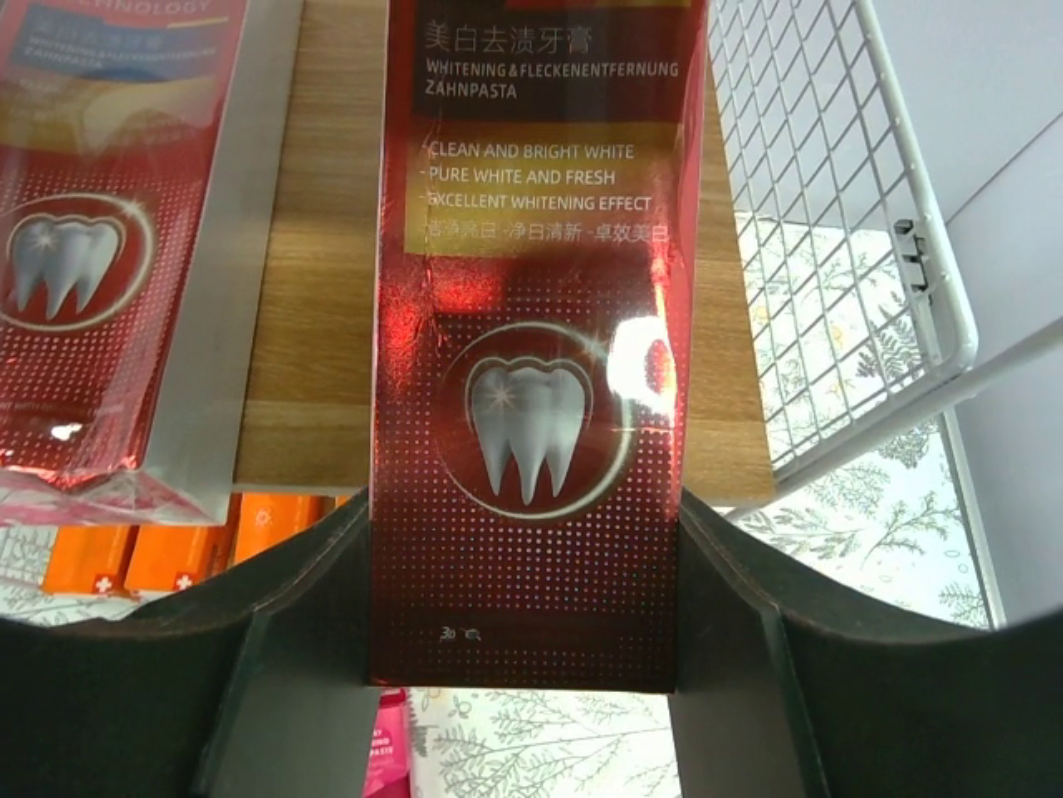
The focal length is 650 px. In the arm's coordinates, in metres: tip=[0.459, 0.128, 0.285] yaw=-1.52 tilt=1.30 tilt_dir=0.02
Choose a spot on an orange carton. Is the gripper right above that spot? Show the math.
Orange carton: at (90, 556)
Where the gripper would land: (526, 490)
Error right in the picture ~ -0.205 m
Error up in the picture ~ 0.021 m, after correcting for the viewing angle (in raw pixels, the point is below the landing spot)
Picture right, in the arm's axes = (cos(yaw), sin(yaw)) = (cos(-1.52), sin(-1.52)) = (0.051, -0.999)
Picture up, in the arm's axes = (-sin(yaw), cos(yaw)) = (0.999, 0.051)
Move = error right * picture right + error up * picture up = -0.205 * (0.051, -0.999) + 0.021 * (0.999, 0.051) = (0.011, 0.206) m
Target = tip + move = (0.459, 0.128) + (0.011, 0.206) = (0.470, 0.334) m
Length of the move = sqrt(0.011**2 + 0.206**2) = 0.206 m
Lined up (within 0.02 m)? 0.206 >= 0.02, so no
